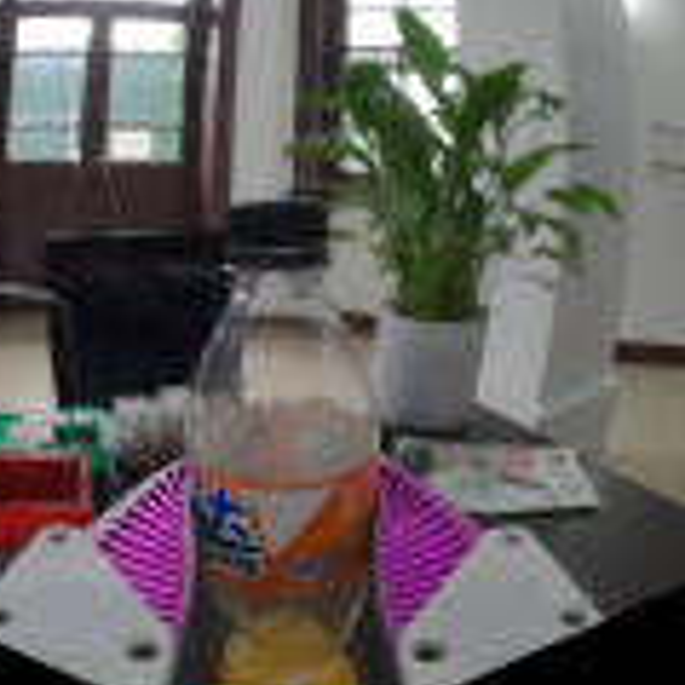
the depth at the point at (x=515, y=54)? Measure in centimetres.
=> 122.3 centimetres.
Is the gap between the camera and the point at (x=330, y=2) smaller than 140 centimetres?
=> No.
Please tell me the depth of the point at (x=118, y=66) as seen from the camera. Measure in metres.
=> 3.123 metres.
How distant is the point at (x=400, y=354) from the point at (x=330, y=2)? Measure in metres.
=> 3.623 metres.
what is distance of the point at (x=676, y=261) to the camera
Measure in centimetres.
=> 295.4 centimetres.
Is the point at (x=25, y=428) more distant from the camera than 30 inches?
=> No.
